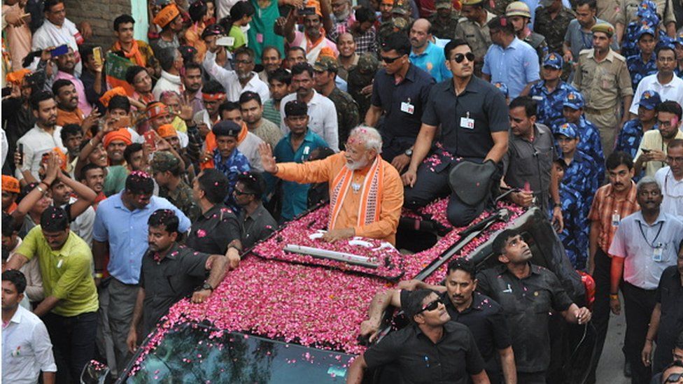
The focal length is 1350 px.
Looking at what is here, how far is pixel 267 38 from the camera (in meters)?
17.9

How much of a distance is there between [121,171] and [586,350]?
465cm

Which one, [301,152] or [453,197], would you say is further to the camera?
[301,152]

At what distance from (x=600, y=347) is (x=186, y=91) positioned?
5.78m

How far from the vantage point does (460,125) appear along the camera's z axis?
11.3 metres

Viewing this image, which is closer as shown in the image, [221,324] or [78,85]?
[221,324]

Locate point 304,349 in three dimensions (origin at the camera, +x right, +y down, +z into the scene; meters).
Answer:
(-0.24, 1.02, 8.76)

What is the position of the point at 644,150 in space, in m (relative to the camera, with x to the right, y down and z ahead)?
(3.14, -0.44, 14.05)

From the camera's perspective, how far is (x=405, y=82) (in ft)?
39.9

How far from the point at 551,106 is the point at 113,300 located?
5937 mm

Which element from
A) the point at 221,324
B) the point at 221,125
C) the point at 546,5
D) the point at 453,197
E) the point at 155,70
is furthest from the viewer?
the point at 546,5

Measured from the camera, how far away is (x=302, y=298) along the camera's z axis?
928cm

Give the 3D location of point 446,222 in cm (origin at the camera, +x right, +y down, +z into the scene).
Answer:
(83, 24, 1062)

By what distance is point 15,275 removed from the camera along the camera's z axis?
10242 millimetres

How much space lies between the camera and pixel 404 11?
18688 mm

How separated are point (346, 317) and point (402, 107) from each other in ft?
11.5

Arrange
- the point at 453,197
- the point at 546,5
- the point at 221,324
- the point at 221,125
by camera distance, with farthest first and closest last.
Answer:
the point at 546,5
the point at 221,125
the point at 453,197
the point at 221,324

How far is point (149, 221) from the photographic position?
10375 millimetres

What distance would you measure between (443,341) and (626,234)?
4.10 m

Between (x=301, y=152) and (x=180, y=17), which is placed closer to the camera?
(x=301, y=152)

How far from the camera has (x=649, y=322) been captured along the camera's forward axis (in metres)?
12.0

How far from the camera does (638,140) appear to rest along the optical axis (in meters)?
15.0

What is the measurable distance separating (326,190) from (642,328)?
3.07 metres
